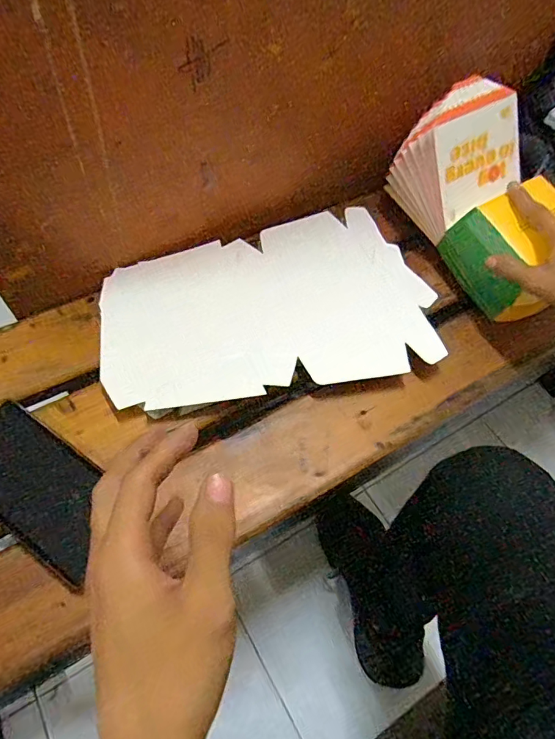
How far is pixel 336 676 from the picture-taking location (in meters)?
0.727

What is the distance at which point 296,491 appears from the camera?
1.289 ft

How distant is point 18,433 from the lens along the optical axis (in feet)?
1.303

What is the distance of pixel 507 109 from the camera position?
477mm

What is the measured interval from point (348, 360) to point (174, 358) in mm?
167

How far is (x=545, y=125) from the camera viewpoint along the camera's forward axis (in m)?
0.587

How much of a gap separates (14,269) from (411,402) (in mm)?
407

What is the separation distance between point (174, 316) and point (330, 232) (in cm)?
21.4

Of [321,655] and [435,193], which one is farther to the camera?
[321,655]

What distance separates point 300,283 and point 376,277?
85mm

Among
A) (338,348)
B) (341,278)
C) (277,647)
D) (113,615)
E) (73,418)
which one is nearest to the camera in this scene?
(113,615)

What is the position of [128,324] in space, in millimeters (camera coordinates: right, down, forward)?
(-144, -44, 449)

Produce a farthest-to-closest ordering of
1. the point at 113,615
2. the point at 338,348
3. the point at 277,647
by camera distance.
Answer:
the point at 277,647 → the point at 338,348 → the point at 113,615

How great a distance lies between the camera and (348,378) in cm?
43.8

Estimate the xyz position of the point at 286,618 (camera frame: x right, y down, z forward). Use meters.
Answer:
(0.015, 0.410, 0.760)

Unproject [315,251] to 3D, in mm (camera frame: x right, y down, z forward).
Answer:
(44, -135, 530)

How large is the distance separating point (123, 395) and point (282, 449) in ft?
0.484

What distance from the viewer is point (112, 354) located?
43.0cm

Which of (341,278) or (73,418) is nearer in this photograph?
(73,418)

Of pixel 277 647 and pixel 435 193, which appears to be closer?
pixel 435 193

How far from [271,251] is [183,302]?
12.1 centimetres

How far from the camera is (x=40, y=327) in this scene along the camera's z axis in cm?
46.9

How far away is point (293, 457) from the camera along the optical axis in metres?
0.406
